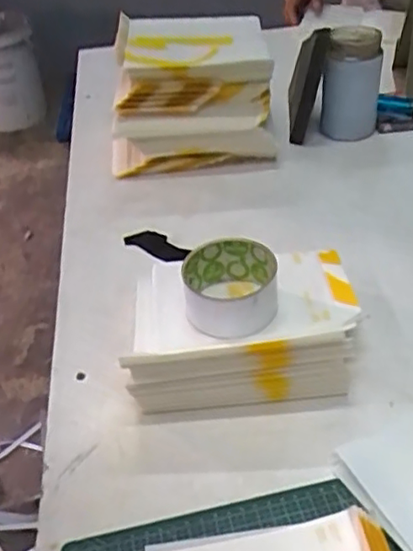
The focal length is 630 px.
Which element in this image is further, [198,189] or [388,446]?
[198,189]

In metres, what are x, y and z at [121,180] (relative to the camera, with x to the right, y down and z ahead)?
(-0.120, -0.133, 0.904)

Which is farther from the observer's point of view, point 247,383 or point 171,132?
point 171,132

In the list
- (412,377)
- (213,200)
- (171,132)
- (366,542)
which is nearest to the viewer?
(366,542)

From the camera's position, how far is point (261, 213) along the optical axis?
77.6 centimetres

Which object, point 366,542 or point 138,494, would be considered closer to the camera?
point 366,542

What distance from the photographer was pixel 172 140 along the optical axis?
2.945ft

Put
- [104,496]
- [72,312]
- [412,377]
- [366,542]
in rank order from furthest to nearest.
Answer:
[72,312] > [412,377] > [104,496] > [366,542]

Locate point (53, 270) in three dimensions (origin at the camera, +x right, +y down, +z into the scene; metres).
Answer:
(-0.551, -0.016, 2.290)

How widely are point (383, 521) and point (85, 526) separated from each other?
0.687ft

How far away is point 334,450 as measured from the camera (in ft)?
1.57

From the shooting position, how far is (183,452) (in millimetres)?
491

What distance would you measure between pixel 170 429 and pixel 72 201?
421 mm

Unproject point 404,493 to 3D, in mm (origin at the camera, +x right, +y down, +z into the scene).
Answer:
(141, 155, 442)

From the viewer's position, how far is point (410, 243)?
68.0 cm

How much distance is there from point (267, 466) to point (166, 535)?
93 mm

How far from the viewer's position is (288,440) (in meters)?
0.49

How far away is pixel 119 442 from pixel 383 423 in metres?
0.21

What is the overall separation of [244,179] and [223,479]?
48.7cm

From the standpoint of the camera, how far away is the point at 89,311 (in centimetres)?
65.2

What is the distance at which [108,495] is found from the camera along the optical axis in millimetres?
471

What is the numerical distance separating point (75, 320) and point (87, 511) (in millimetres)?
230

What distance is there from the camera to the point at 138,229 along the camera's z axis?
78.1cm
